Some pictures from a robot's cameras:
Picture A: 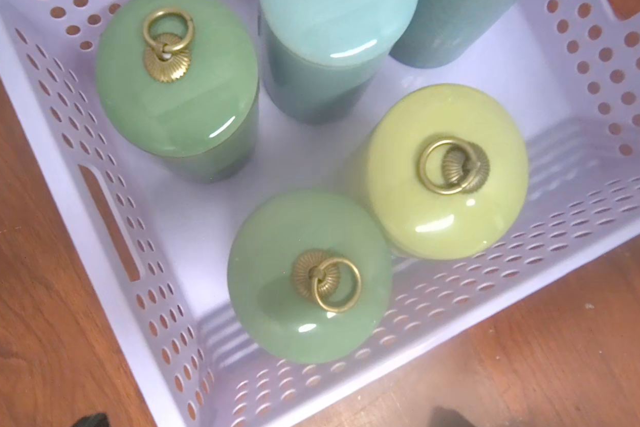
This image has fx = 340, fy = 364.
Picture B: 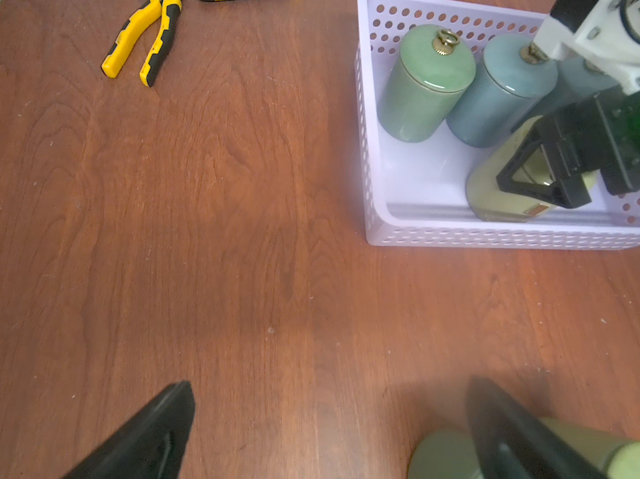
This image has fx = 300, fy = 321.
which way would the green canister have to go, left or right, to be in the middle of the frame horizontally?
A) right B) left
B) left

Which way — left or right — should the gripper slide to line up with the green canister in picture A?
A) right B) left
B) left

